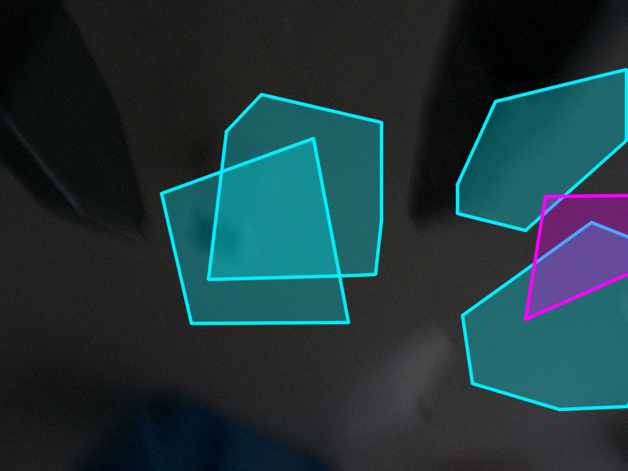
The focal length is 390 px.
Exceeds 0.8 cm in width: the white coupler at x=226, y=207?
Yes
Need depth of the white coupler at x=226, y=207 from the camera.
11.4 cm
